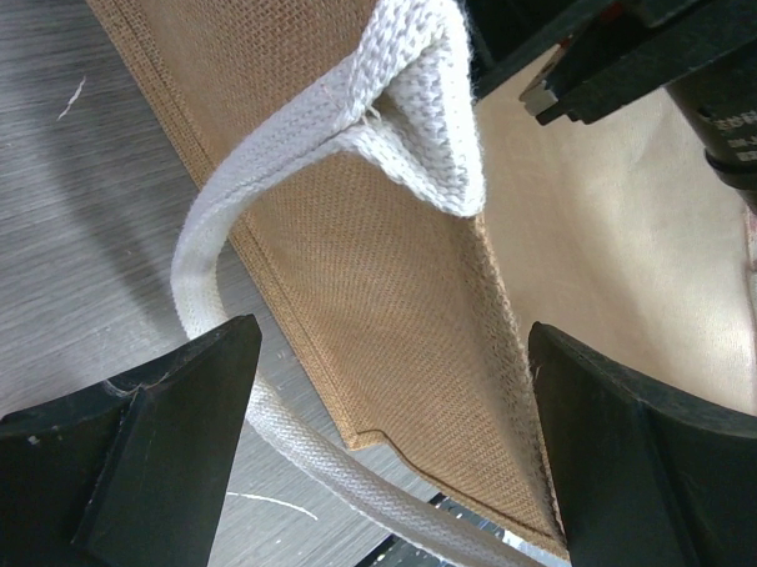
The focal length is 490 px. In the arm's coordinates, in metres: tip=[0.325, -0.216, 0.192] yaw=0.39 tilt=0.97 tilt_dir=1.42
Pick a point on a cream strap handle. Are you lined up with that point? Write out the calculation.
Cream strap handle: pixel (417, 109)
Going straight down, the gripper lands at: (212, 275)
Gap right in the picture ≈ -0.026 m (as if seen from straight overhead; perspective puts the point's pixel right of the landing spot)
Gap up in the picture ≈ 0.054 m
Picture right, in the arm's axes = (cos(yaw), sin(yaw)) = (cos(0.39), sin(0.39)) = (0.925, 0.380)
Picture up, in the arm's axes = (-sin(yaw), cos(yaw)) = (-0.380, 0.925)
Move = gap right × picture right + gap up × picture up = -0.026 × (0.925, 0.380) + 0.054 × (-0.380, 0.925) = (-0.045, 0.040) m
Goal = tip + move = (0.325, -0.216) + (-0.045, 0.040) = (0.280, -0.176) m
Length of the move = √((-0.045)² + 0.040²) = 0.060 m
Lined up (within 0.02 m)? 0.060 ≥ 0.02, so no
